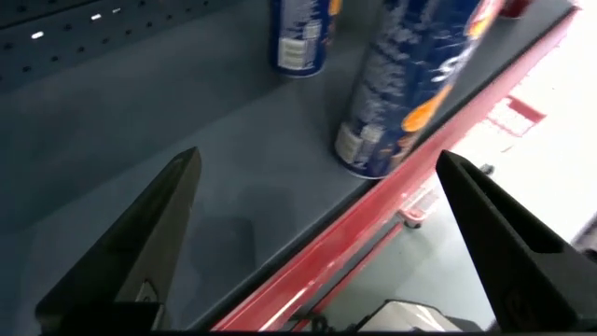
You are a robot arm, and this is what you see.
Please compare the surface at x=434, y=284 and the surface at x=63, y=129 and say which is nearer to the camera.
The surface at x=63, y=129.
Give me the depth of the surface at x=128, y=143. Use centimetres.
~27.7 centimetres.
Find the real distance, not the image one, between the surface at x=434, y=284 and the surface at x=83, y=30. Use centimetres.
~129.3 centimetres.
